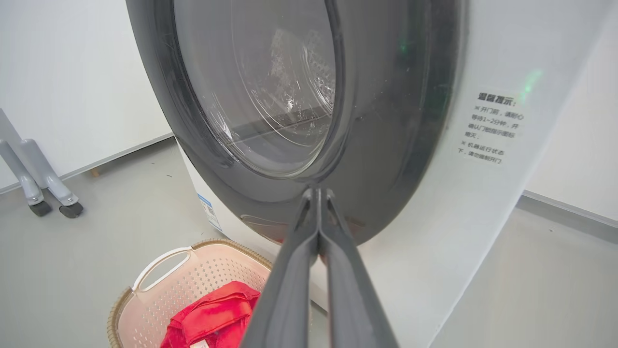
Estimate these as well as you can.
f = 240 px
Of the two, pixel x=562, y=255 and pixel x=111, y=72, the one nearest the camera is pixel x=562, y=255.
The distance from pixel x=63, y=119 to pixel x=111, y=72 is 9.0 inches.
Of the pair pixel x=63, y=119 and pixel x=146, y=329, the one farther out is pixel x=63, y=119.
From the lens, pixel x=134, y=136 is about 38.5 inches away.
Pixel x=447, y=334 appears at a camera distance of 17.0 inches.
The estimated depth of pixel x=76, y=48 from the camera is 29.3 inches.
